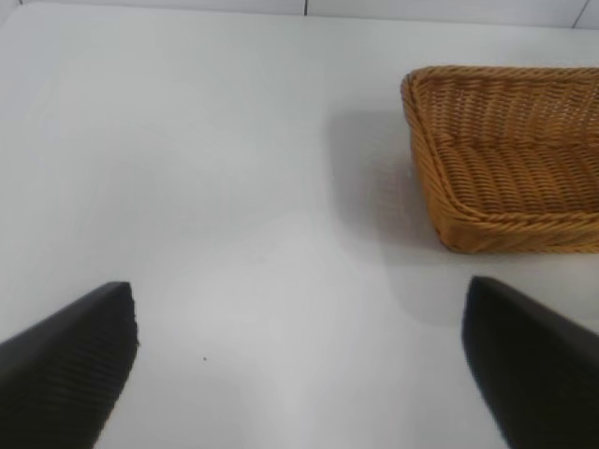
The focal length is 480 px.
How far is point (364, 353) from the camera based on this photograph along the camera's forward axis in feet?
1.24

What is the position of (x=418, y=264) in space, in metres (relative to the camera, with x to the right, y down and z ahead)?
(0.102, 0.047, 0.434)

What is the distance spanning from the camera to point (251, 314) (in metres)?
0.39

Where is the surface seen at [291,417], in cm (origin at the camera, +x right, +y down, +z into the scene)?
(-1.0, 14.6, 34.5)

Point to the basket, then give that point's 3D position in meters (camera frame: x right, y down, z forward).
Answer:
(505, 154), at (0.211, -0.061, 0.513)

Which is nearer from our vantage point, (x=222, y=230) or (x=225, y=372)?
(x=225, y=372)

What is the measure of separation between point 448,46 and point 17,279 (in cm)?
57.1

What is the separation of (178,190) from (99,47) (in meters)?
0.26

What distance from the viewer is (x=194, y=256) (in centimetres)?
42.4

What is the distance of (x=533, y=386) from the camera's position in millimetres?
94

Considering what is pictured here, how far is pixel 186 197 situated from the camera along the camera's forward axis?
464 mm

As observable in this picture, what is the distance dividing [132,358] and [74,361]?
0.03m

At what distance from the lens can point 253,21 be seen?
2.162 ft

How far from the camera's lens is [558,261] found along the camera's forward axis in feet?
1.45

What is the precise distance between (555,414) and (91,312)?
0.09 metres

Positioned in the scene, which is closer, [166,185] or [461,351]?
[461,351]

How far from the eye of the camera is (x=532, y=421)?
0.310 feet

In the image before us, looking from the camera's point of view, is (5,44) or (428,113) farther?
(5,44)
